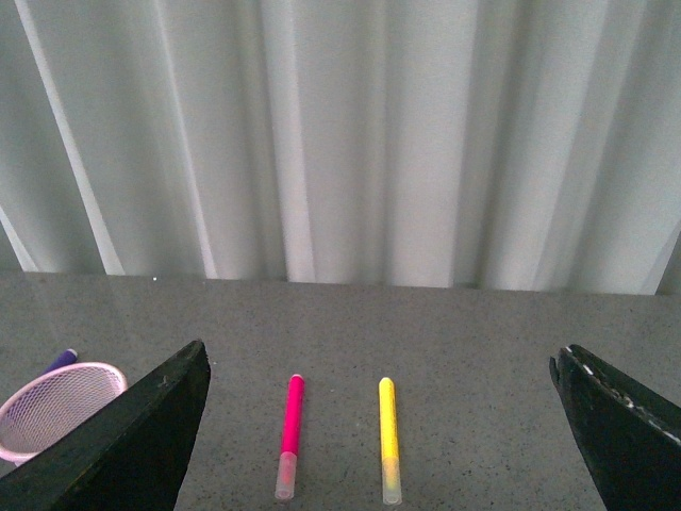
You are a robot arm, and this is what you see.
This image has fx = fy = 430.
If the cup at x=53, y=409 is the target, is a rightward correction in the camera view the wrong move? yes
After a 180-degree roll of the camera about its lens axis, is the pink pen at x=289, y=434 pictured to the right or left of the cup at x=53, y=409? left
